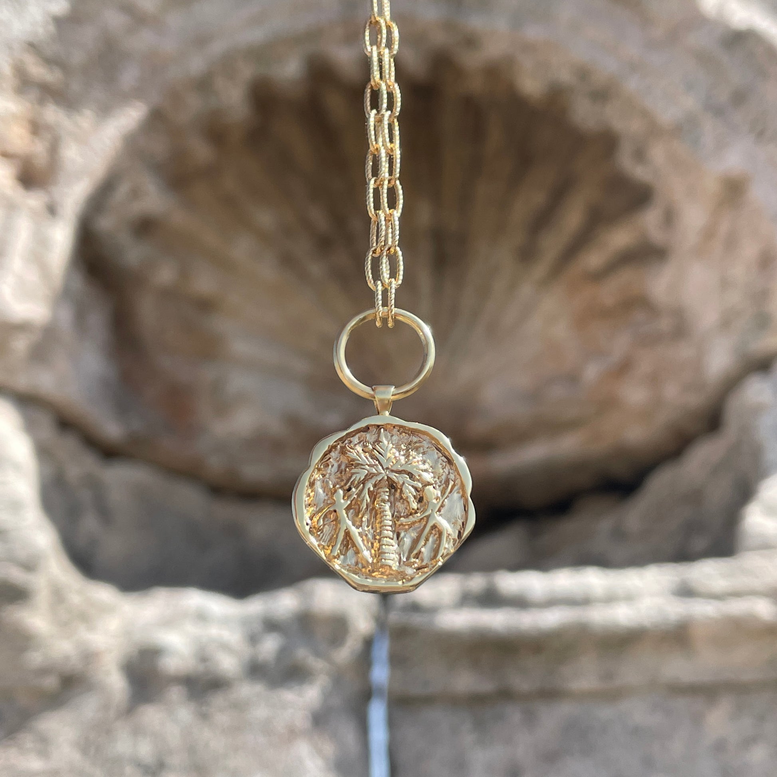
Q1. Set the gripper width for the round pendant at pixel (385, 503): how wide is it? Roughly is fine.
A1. roughly 2 cm

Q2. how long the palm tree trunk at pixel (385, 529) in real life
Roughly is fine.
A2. roughly 1 cm

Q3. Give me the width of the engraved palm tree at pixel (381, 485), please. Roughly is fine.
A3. roughly 1 cm

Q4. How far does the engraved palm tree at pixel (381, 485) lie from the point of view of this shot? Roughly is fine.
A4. roughly 13 cm

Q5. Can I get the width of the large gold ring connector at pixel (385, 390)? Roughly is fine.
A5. roughly 1 cm

